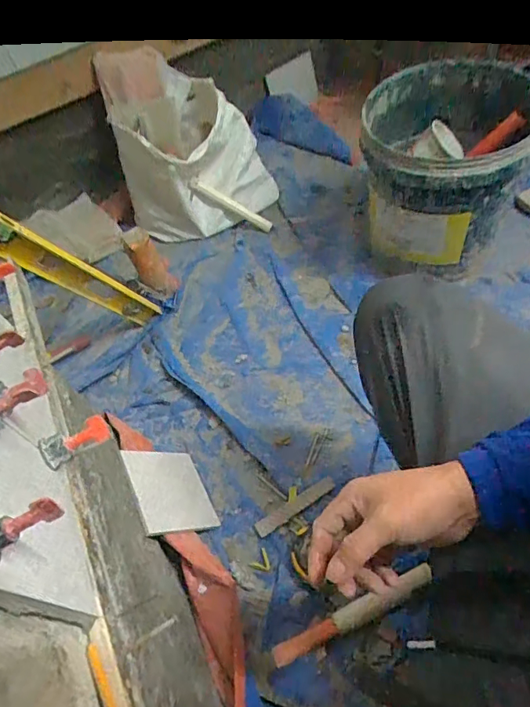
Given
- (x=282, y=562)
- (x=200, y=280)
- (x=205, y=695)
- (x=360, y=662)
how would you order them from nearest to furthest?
(x=205, y=695) → (x=360, y=662) → (x=282, y=562) → (x=200, y=280)

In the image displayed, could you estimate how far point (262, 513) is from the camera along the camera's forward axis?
811 mm

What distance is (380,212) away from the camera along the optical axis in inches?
35.31

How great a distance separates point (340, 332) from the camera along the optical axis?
1003 mm

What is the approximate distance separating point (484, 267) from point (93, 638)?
964 mm

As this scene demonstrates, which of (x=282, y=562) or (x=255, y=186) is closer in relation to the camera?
(x=282, y=562)

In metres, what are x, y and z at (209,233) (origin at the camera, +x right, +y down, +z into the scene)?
(-0.142, -0.310, 1.241)

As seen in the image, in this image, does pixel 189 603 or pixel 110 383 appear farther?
pixel 110 383

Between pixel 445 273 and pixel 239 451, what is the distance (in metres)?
0.56

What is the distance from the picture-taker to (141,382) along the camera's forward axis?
1.00 m

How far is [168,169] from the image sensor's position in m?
1.07

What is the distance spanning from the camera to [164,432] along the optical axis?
90.8cm

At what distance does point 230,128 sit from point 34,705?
1052 mm

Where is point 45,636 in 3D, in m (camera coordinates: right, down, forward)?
(-0.154, 0.198, 0.339)

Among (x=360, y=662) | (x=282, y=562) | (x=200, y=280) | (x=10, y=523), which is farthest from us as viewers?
(x=200, y=280)

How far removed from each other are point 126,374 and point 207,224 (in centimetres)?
44.9

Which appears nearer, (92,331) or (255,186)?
(92,331)

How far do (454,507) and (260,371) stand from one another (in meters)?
0.64

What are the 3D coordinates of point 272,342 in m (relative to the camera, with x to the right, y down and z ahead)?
(0.016, -0.024, 1.009)

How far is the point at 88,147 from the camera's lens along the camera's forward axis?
1.17 metres

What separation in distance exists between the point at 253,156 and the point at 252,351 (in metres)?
0.51

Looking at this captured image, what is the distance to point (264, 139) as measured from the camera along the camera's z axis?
140.1 cm

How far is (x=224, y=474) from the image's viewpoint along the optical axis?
2.789ft
